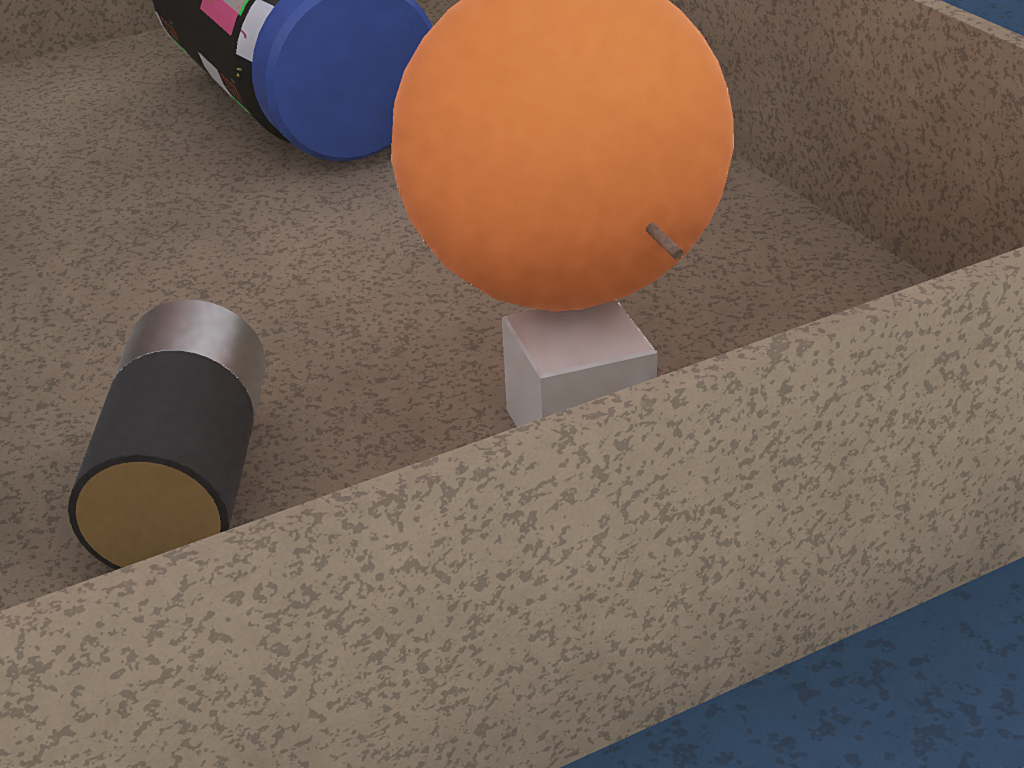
Looking at the battery at (170,435) and the point at (791,237), the camera sits closer to the battery at (170,435).
The direct distance between the battery at (170,435) and the point at (38,328) works out to 11.7cm.
From the lens, the point at (1003,640) is about 31.5cm away.
The point at (143,426) appears at a camera distance of 32.7cm.
From the point at (964,738) to the point at (986,267) it is 8.7cm.
The point at (791,237) lies at a distance from the point at (599,91) of about 14.3cm.
The point at (964,738) is at a depth of 29.4cm.
The distance from the camera to the point at (599,91) is 32.0cm.
